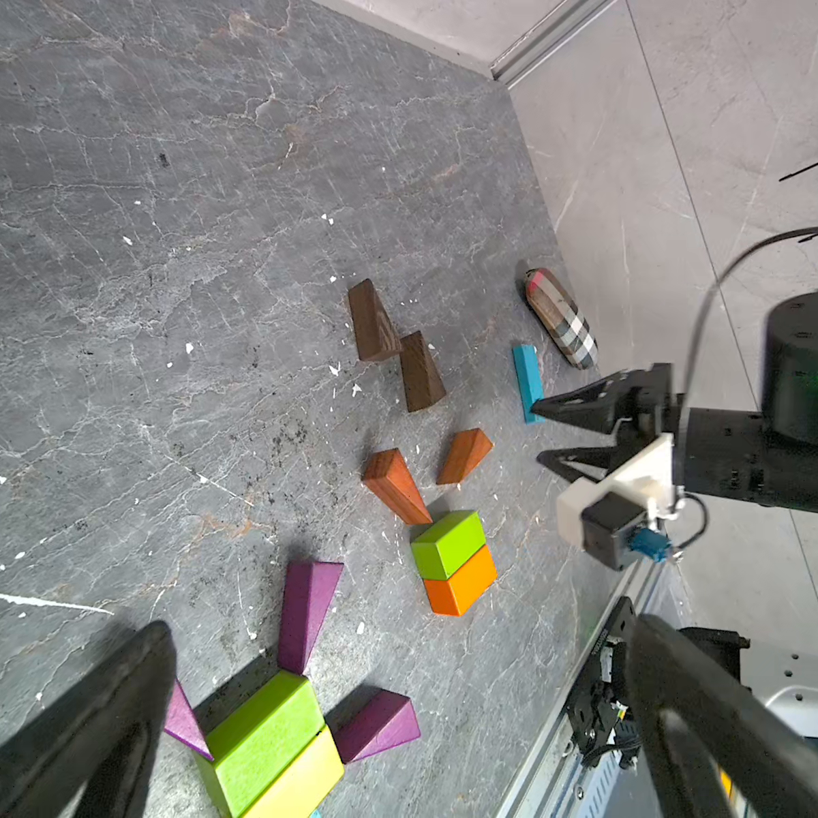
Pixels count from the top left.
(1) the move, not forward, that aims the claw at the green brick at pixel (264, 734)? Roughly is fine.
Solution: left by 7 cm; down by 17 cm
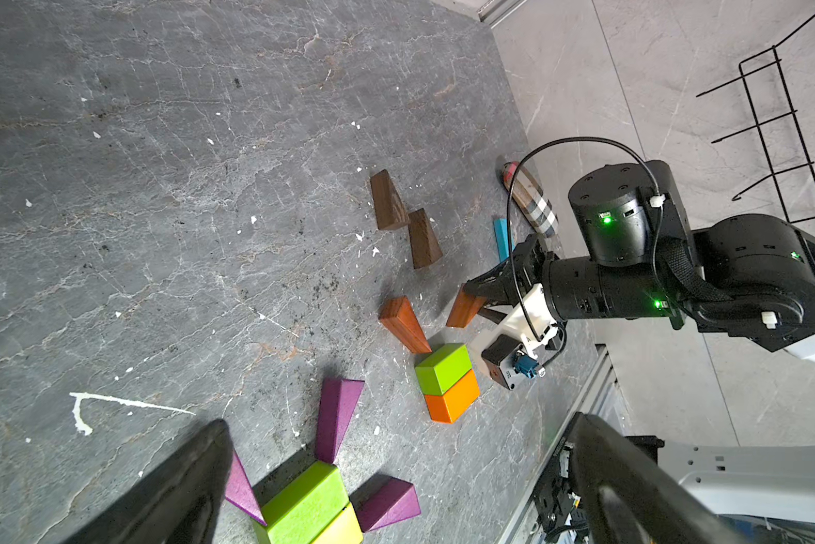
(2) the move, not forward, that aims the claw at the green brick at pixel (310, 502)? Roughly is fine.
Solution: left by 7 cm; down by 18 cm
